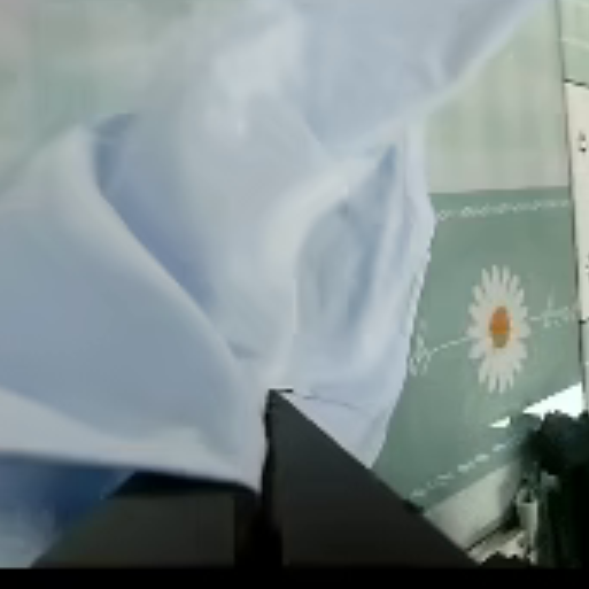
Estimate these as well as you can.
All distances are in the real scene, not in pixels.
Question: Calculate the distance from the spot at pixel x=136, y=12 to the spot at pixel x=549, y=452.
Answer: 0.579 m

Question: Which lies at the greater depth: the spot at pixel x=435, y=342 or the spot at pixel x=136, y=12?
Answer: the spot at pixel x=435, y=342

Question: Where along the depth axis is the spot at pixel x=452, y=401, counting from the camera?
Answer: 0.723 m

Question: Estimate the camera's range to the spot at pixel x=446, y=136.
Answer: 0.729 m

Question: How far is the spot at pixel x=428, y=442 from the spot at pixel x=101, y=139?
Answer: 0.384 m

